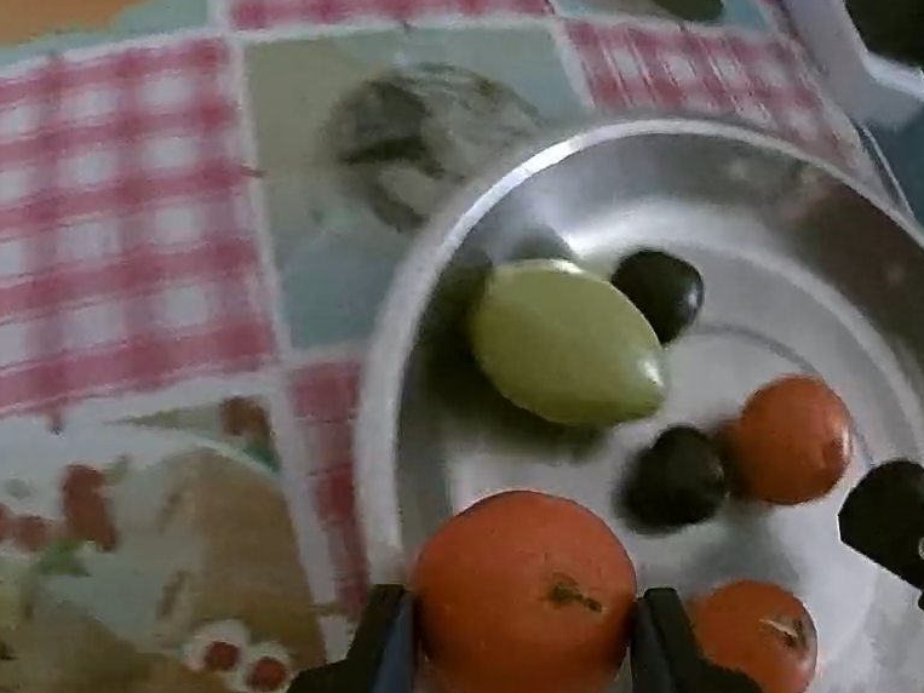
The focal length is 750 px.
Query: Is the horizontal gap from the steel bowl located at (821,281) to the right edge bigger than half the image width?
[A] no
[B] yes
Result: A
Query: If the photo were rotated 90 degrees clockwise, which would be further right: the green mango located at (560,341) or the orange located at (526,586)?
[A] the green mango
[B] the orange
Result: A
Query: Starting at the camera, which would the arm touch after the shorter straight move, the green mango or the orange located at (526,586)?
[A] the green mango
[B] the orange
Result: B
